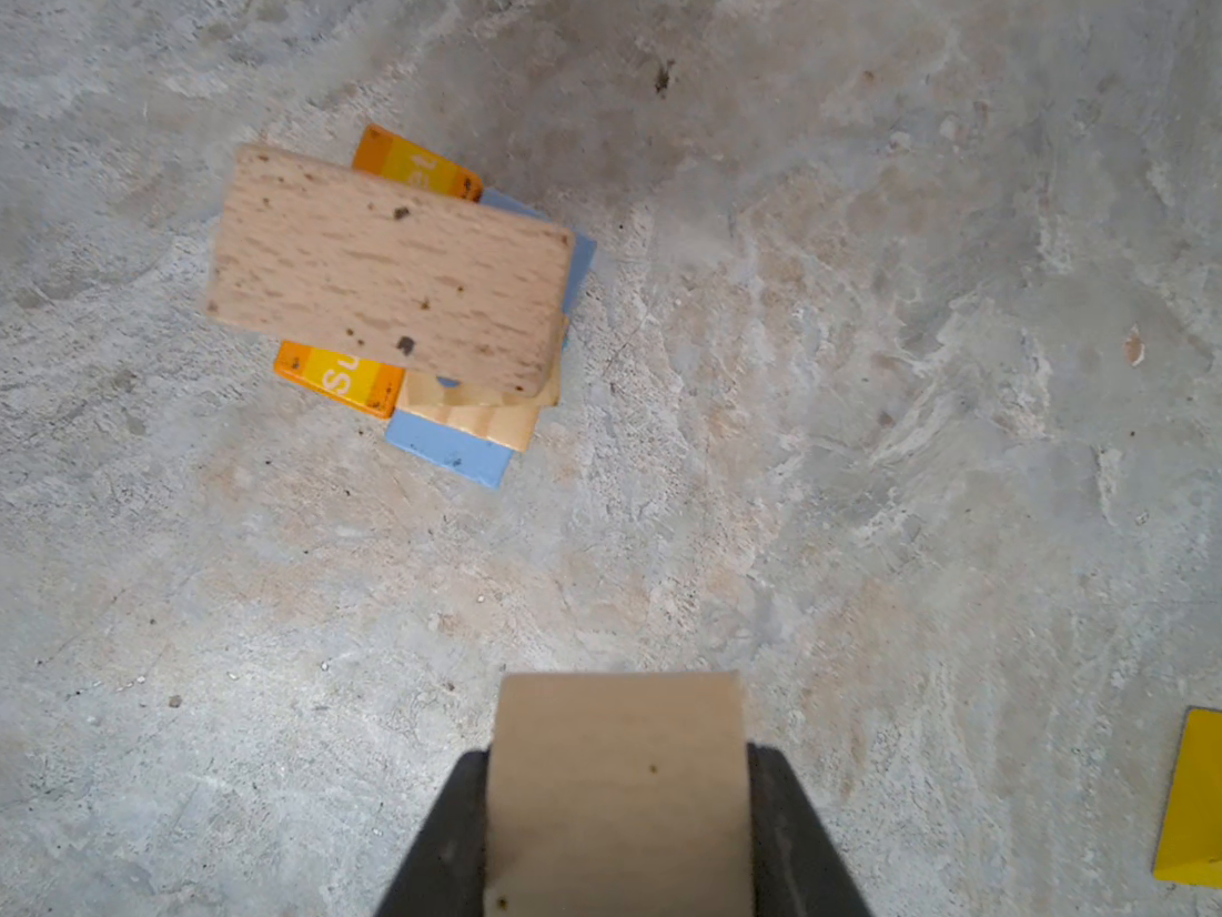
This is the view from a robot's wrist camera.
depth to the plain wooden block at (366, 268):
13.0 centimeters
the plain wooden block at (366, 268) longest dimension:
6.0 centimeters
